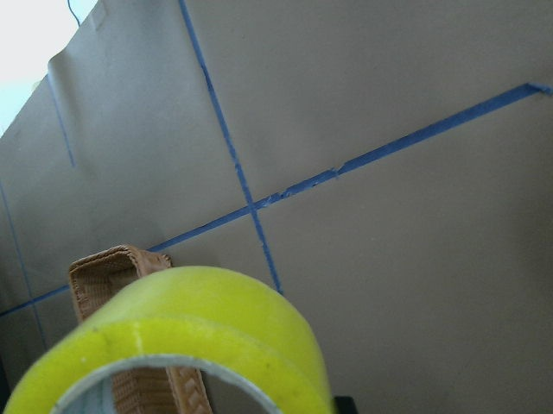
The distance from the camera to point <265, 90> exceeds that to point <392, 49> by 9.4 centimetres.
Between point <530, 166> and point <41, 293>, the greater distance from the camera belongs to point <41, 293>.
The distance from the camera to point <343, 191> is 40.6 centimetres.
Point <343, 191> lies at a distance from point <336, 185> of about 1.0 centimetres.
Relative to the camera, point <406, 169> sits at a depth of 36.3 centimetres.
Point <336, 185> lies at roughly 41.0 centimetres from the camera.
